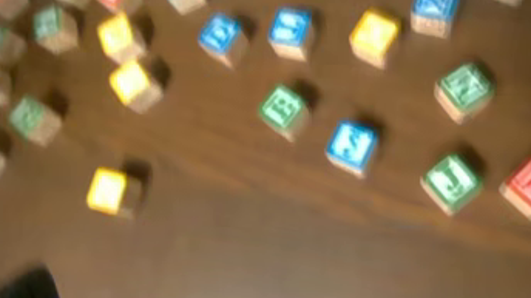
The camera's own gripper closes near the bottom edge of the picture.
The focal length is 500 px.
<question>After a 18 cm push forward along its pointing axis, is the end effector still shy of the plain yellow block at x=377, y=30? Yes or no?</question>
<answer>Yes</answer>
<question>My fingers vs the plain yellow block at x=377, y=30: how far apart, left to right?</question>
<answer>6.6 cm to the right</answer>
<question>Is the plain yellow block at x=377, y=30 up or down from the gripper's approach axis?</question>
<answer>Down</answer>
